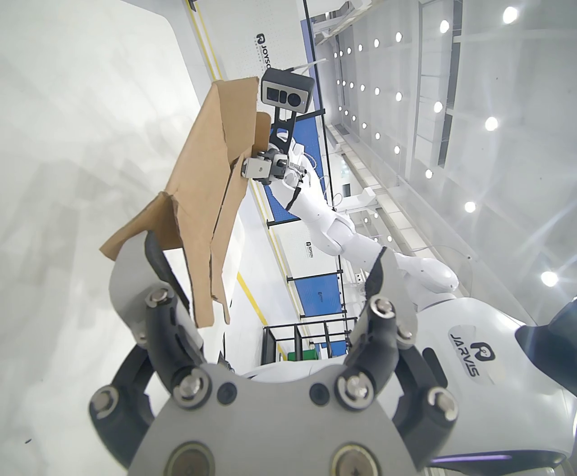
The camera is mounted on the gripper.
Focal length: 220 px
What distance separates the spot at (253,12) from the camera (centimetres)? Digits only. 208.5
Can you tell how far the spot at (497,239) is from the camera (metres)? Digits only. 3.028
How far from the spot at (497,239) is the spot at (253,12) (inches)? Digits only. 171.6
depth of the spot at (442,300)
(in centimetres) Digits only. 48.1
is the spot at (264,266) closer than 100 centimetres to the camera nope
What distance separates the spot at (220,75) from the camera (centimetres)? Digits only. 244.5
